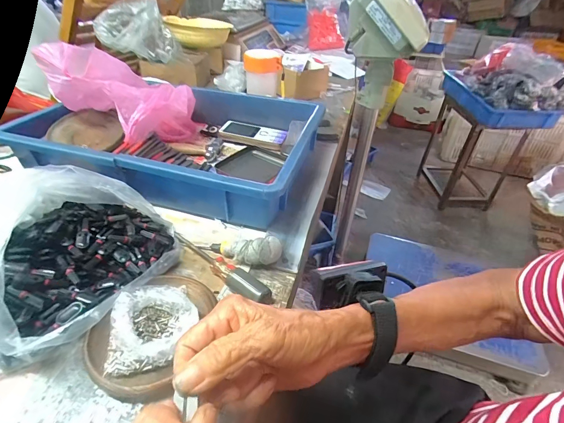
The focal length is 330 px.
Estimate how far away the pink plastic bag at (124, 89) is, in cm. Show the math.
Edge pixels: (35, 61), (199, 131)
True size ≈ 28.6 cm
Size in pixels = sqrt((199 - 35)^2 + (131 - 61)^2) = 178 px
Distance from the camera = focal length * true size / size in pixels = 330 * 28.6 / 178 = 53.0 cm
